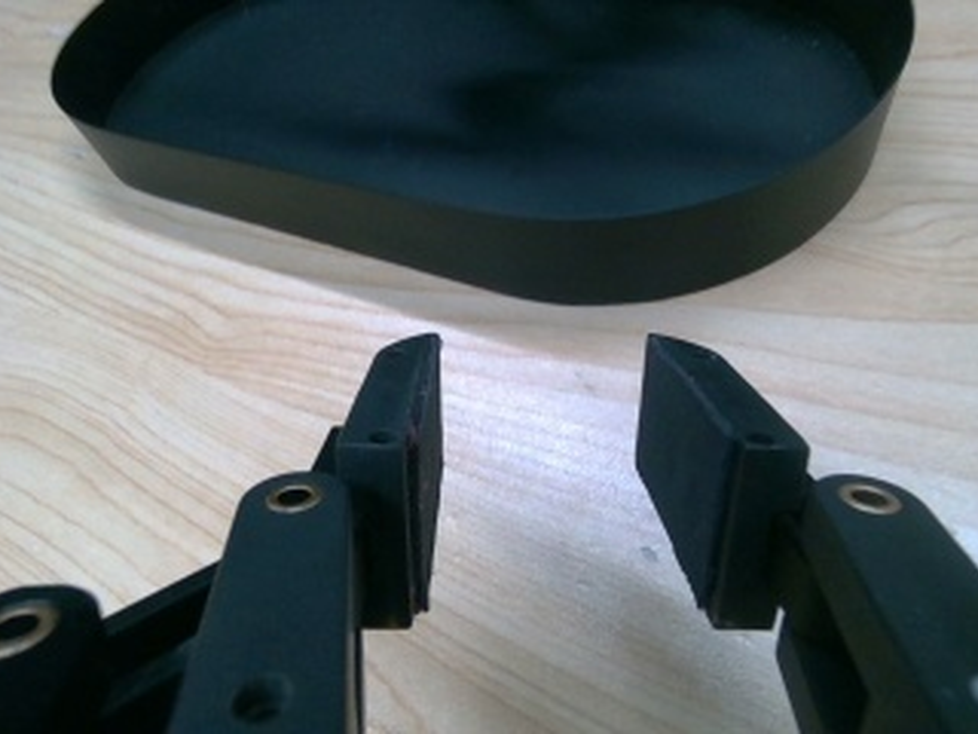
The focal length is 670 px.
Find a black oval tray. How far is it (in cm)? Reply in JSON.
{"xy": [573, 151], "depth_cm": 20.2}
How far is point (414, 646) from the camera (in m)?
0.130
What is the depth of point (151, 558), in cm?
15.3
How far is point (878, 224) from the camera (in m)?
0.166
